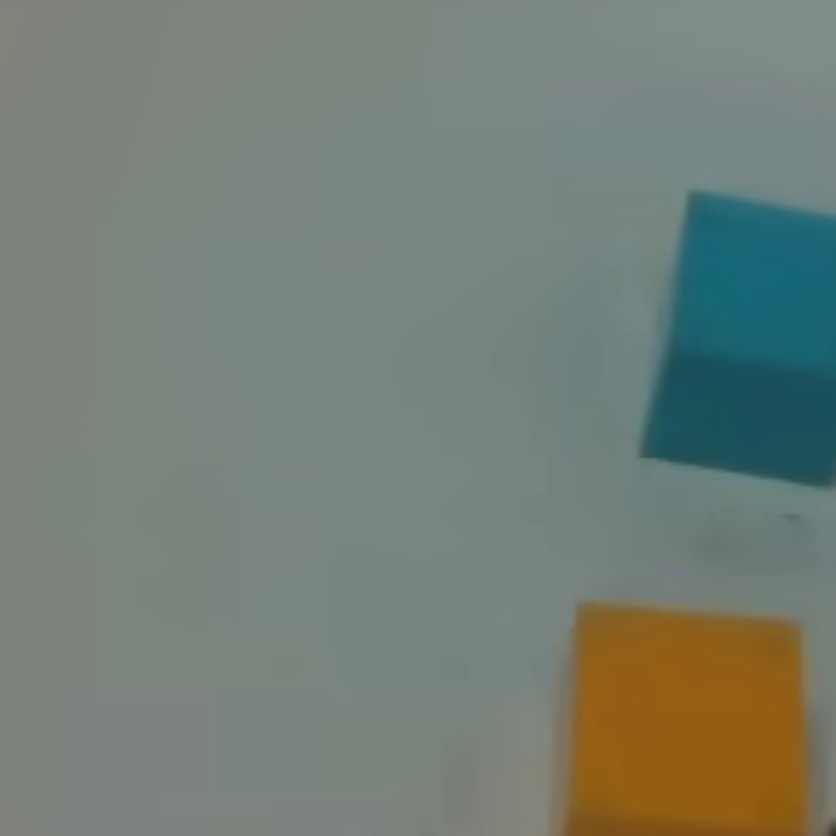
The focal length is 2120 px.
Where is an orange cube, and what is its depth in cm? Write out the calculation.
Location: (680, 760)
Opposite edges: (568, 753), (808, 777)
Size in the image = √((808 − 568)² + (777 − 753)²) = 241 px
True size ≈ 4.0 cm
Depth = focal length × true size / size in the image = 2120 × 4.0 / 241 = 35.2 cm
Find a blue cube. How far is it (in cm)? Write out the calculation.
Location: (764, 334)
Opposite edges: (747, 475), (796, 207)
Size in the image = √((796 − 747)² + (475 − 207)²) = 272 px
True size ≈ 5.6 cm
Depth = focal length × true size / size in the image = 2120 × 5.6 / 272 = 43.6 cm
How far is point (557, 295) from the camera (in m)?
0.465
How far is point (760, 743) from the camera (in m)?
0.354
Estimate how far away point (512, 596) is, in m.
0.415
